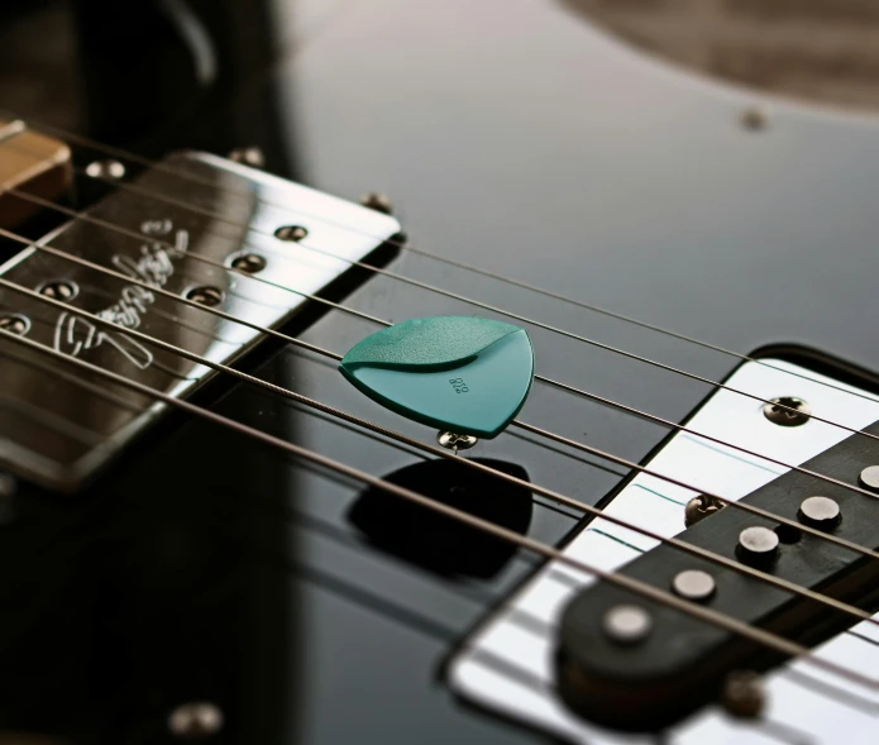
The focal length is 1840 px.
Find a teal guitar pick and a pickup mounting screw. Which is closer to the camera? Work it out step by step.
Teal guitar pick: pixel (445, 372), depth ≈ 26.5 cm
Pickup mounting screw: pixel (195, 721), depth ≈ 22.4 cm
Depths: 22.4 < 26.5
Closer: pickup mounting screw
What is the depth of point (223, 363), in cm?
27.4
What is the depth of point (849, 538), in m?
0.251
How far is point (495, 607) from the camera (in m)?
0.239
